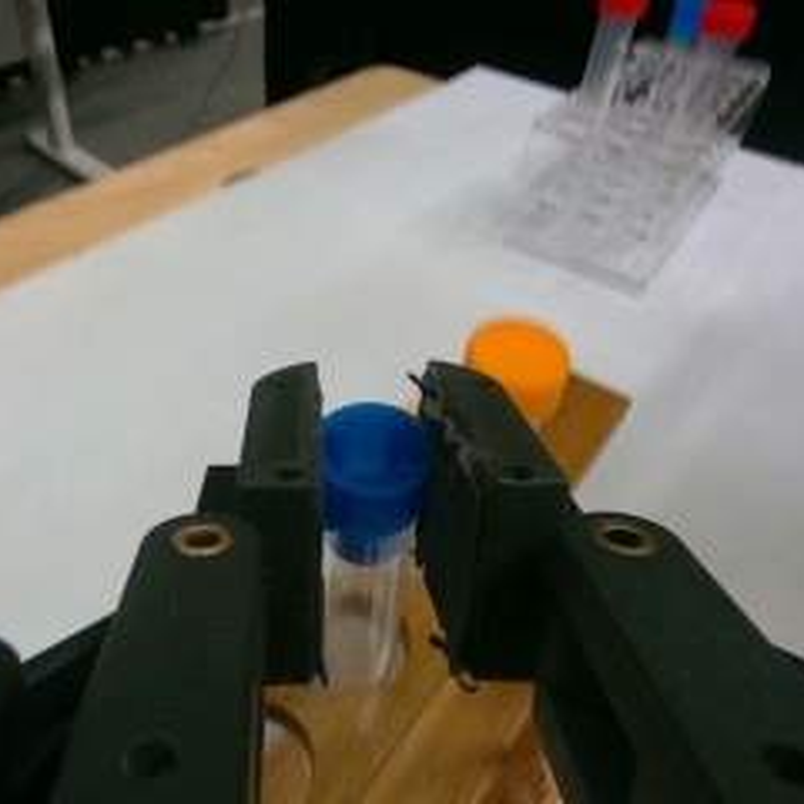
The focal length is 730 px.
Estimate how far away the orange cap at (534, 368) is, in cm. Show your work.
Physical span ~ 2.1 cm
Opposite edges: (484, 325), (563, 393)
Span in pixels = sqrt((563 - 484)**2 + (393 - 325)**2) = 104 px
Distance = focal length * physical span / span in pixels = 730 * 2.1 / 104 = 14.7 cm
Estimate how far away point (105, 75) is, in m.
2.229
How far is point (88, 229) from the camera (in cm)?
45.2
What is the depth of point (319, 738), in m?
0.122
